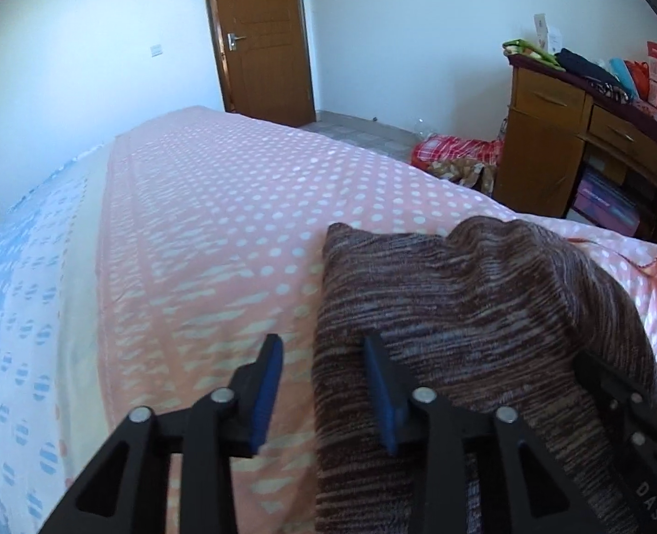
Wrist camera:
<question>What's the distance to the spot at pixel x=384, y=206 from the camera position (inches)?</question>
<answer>10.4 in</answer>
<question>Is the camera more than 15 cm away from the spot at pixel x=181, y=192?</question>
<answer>Yes</answer>
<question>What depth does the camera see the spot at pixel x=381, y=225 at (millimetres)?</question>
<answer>241 mm</answer>
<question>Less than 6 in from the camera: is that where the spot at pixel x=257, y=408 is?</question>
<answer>Yes</answer>
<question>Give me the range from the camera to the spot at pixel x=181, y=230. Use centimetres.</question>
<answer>26.6 cm</answer>
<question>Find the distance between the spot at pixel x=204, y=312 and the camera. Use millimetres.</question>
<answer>186 mm</answer>
